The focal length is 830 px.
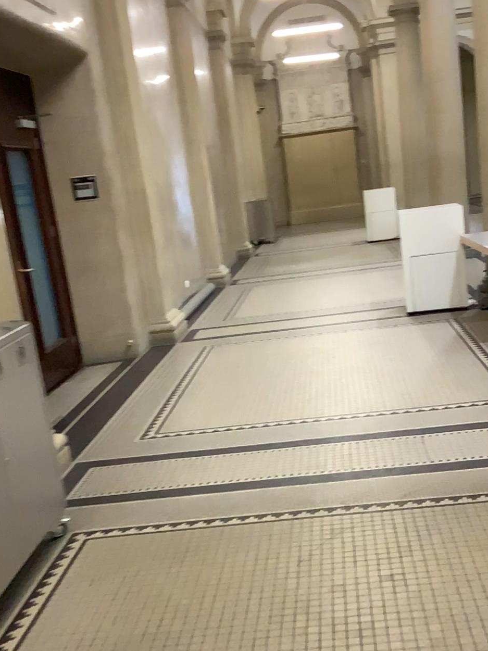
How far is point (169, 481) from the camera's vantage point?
14.3ft

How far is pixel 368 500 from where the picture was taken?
3.74 m

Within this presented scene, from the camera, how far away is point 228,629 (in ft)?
9.26

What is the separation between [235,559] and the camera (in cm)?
336

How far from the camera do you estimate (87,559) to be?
355 centimetres

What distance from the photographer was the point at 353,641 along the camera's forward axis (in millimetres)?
2643

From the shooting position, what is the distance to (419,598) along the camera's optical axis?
2841 millimetres

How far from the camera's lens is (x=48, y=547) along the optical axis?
146 inches

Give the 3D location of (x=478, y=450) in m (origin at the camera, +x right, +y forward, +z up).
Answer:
(1.19, 4.18, -0.64)

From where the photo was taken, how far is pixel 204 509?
155 inches

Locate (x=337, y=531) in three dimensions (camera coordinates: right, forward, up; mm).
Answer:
(396, 3480, -878)
